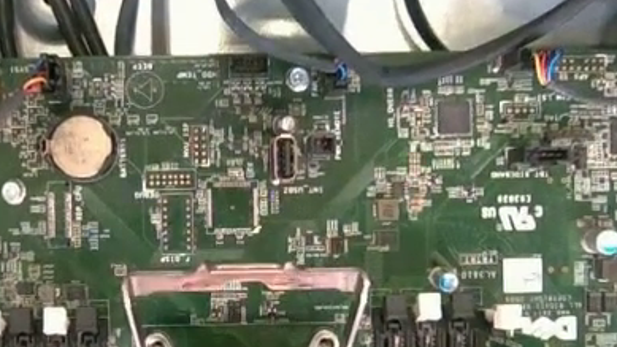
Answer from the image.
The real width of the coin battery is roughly 2.3cm.
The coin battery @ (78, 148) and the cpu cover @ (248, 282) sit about 7.0cm from each other.
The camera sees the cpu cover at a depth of 20.8cm.
